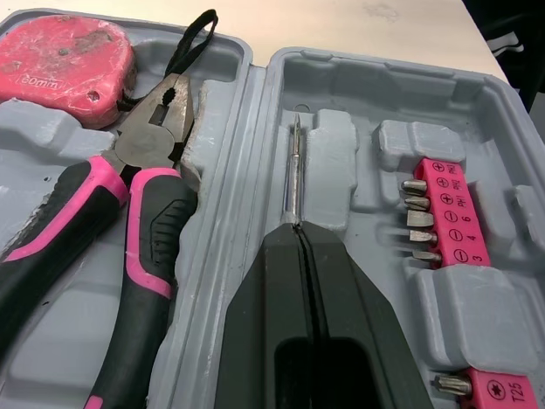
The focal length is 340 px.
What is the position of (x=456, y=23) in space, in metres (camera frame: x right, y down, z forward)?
(0.133, -0.131, 0.243)

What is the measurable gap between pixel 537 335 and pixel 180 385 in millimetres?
114

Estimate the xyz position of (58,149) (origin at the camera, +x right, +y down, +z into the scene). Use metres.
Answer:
(-0.083, -0.021, 0.130)

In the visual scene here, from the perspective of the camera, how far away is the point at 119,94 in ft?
0.482

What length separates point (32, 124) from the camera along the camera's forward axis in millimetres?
130

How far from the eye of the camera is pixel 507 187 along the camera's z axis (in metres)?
0.146

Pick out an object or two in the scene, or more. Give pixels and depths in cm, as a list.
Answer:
- steel shaft (291,178): 13.2 cm
- pliers (152,226): 10.5 cm
- bit strip (450,213): 12.4 cm

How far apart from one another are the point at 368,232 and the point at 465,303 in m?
0.040

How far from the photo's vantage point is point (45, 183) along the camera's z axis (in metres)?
0.127

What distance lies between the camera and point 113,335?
0.091 metres

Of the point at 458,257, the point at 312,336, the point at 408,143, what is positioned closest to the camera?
the point at 312,336

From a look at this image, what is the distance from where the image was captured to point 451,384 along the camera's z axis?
93mm

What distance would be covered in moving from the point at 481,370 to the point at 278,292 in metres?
0.069

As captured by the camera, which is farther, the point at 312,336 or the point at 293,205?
the point at 293,205

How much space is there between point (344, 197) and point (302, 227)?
0.034m

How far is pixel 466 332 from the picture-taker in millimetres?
97

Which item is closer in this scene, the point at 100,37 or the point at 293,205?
the point at 293,205

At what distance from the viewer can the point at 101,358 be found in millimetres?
95
